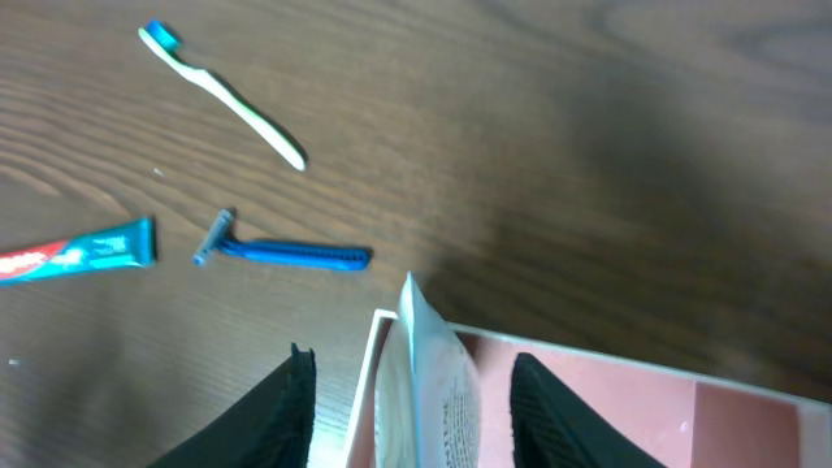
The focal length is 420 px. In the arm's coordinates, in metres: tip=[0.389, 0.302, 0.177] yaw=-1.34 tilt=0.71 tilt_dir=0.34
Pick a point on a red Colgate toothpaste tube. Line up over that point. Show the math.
Red Colgate toothpaste tube: at (117, 247)
Going straight down, the gripper lands at: (440, 363)
Offset right in the picture ≈ -0.228 m
Offset up in the picture ≈ 0.076 m
Picture right, in the arm's axes = (cos(yaw), sin(yaw)) = (cos(-1.34), sin(-1.34)) = (0.229, -0.973)
Picture up, in the arm's axes = (-sin(yaw), cos(yaw)) = (0.973, 0.229)
Move = offset right × picture right + offset up × picture up = -0.228 × (0.229, -0.973) + 0.076 × (0.973, 0.229) = (0.022, 0.239) m
New position = tip + move = (0.389, 0.302) + (0.022, 0.239) = (0.411, 0.541) m
Length of the move = √(0.022² + 0.239²) = 0.240 m
Lined up to begin with (within 0.02 m)? 0.240 ≥ 0.02, so no
